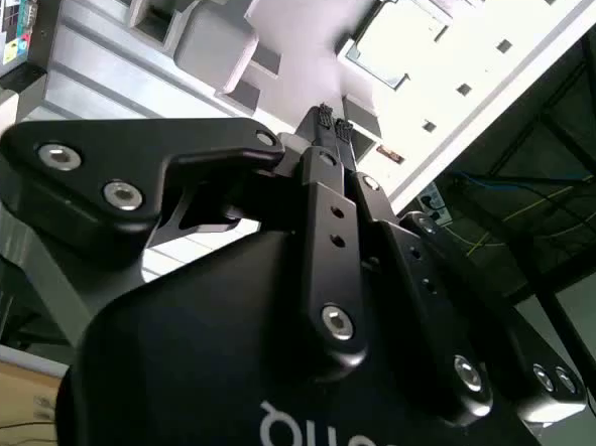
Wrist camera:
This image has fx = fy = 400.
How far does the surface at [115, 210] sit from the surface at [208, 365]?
3.3 cm.
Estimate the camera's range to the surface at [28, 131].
7.6 cm.
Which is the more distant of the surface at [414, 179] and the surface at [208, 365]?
The surface at [414, 179].
